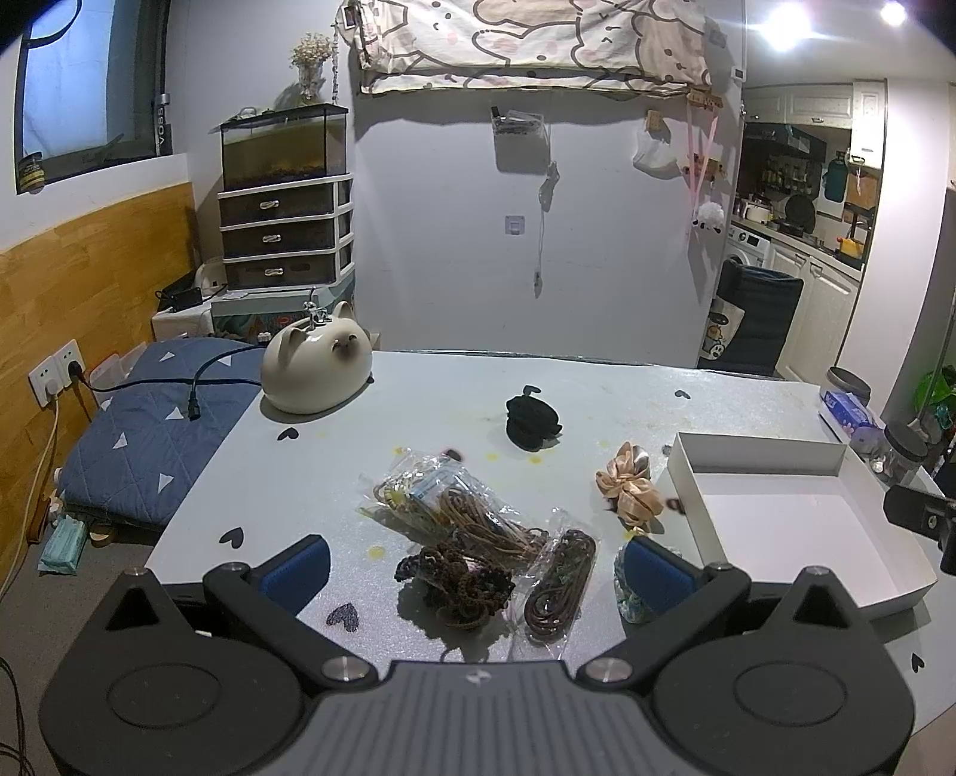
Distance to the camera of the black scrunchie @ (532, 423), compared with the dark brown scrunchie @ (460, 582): farther.
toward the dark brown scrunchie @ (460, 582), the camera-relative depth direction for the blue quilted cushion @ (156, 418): closer
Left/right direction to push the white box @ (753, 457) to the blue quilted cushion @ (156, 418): left.
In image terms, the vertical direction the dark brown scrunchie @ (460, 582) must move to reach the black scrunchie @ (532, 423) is up.
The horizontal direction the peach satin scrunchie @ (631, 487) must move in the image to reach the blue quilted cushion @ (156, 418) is left.
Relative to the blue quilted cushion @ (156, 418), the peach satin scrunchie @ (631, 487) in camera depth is closer.
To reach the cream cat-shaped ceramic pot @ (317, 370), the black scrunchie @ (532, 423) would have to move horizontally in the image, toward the left.
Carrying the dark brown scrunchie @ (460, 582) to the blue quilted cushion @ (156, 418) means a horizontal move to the left in the frame.
